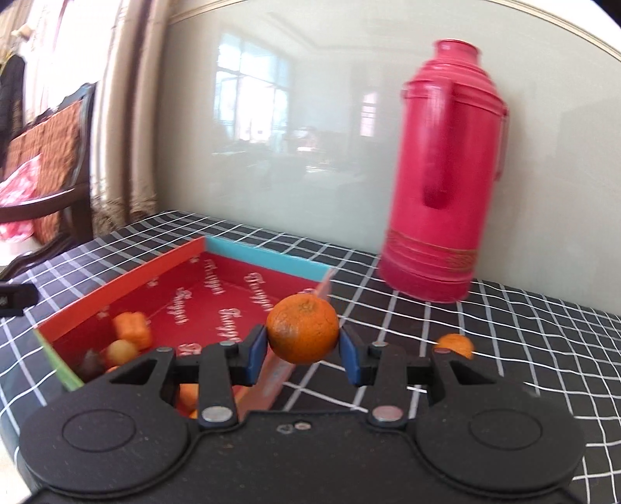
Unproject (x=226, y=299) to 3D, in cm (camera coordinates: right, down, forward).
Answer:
(-8.6, 4.0, 31.2)

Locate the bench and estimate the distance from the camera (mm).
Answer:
(524, 341), 269 mm

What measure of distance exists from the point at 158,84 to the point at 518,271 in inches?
33.89

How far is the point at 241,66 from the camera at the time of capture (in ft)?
1.581

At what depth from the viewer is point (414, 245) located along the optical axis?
345 mm

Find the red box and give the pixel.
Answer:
[117,289]

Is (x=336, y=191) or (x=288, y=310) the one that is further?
(x=336, y=191)

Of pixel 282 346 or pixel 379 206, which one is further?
pixel 379 206

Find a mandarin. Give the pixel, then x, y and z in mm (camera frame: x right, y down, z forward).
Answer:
[302,328], at (-1, 27, 120)

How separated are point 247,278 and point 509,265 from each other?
1.403ft

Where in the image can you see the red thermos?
(441, 186)

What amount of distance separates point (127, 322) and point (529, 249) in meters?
0.570

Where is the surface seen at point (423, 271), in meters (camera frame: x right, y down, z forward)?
(0.151, 0.009, 0.343)

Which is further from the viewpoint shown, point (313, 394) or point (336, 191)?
point (336, 191)

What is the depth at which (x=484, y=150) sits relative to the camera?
273 mm

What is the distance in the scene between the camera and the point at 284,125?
0.495 meters

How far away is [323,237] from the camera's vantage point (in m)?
0.535

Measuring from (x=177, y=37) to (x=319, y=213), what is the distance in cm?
59.2

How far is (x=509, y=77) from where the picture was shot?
12.09 inches

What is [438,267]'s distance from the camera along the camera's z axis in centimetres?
33.5

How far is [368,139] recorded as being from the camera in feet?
1.467
